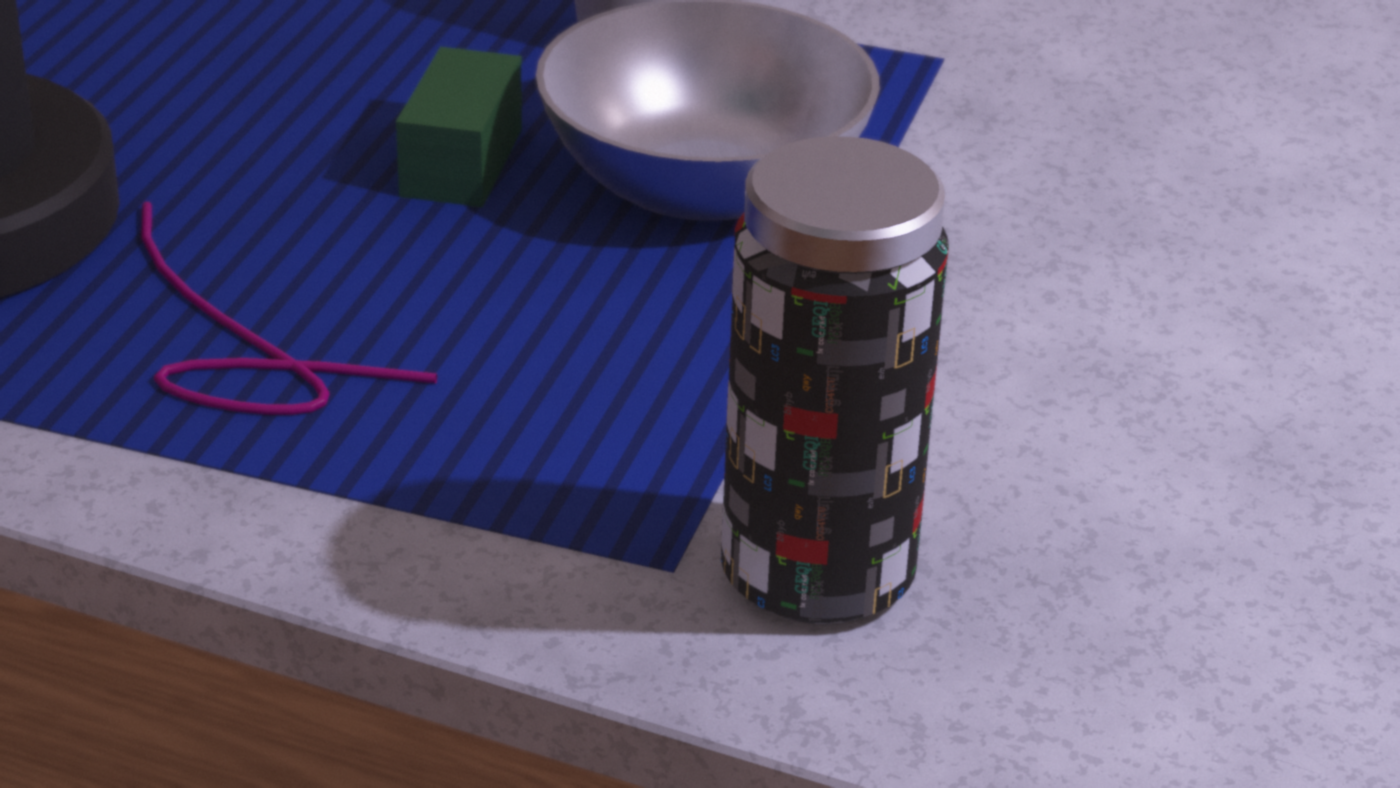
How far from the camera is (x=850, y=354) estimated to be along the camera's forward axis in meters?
0.790

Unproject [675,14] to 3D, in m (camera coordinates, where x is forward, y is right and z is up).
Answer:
(1.118, -0.011, 0.164)

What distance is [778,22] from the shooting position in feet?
3.653

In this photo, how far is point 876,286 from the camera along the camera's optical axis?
0.779 m

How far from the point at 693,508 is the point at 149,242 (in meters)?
0.270

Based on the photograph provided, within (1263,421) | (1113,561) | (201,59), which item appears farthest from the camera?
(201,59)

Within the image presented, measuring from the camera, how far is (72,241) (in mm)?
1011

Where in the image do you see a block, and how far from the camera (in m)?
(459,126), 1.051 m

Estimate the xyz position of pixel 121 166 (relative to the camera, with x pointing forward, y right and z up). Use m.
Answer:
(1.087, -0.243, 0.095)

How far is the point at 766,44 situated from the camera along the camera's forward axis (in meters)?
1.118

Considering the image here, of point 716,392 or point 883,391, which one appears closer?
point 883,391

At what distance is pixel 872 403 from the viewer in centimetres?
80.3

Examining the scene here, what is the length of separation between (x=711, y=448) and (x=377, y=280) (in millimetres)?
169

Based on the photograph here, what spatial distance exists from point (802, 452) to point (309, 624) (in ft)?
0.575

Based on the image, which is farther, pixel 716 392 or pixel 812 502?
pixel 716 392

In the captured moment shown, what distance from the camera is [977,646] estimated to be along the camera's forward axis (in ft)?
2.796

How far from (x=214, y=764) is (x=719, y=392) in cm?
110.9

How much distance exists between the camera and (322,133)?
111.5 centimetres
